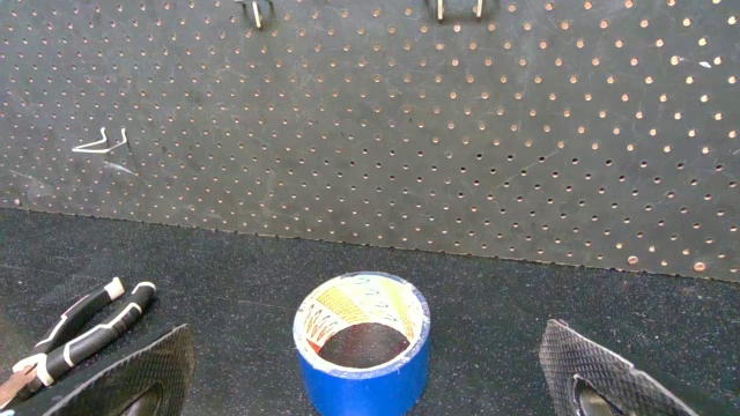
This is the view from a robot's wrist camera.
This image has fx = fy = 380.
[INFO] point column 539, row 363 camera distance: 266 millimetres
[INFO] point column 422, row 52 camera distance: 305 millimetres
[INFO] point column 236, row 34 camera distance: 335 millimetres
